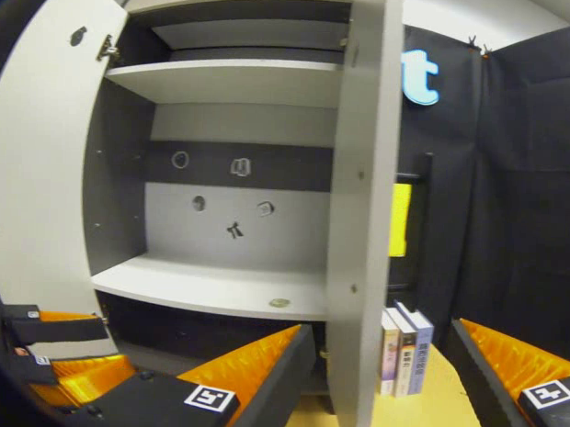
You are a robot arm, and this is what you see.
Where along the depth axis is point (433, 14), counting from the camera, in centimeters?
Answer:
It's roughly 86.5 centimeters from the lens.
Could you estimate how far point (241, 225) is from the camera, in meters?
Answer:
I'd say 0.703 meters.
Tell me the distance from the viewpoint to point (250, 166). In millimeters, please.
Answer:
Maybe 682 millimeters.
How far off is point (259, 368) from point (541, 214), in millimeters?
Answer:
It comes to 984 millimeters.
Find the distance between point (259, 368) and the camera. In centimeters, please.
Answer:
Depth: 11.0 centimeters.
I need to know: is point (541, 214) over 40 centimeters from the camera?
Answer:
Yes.
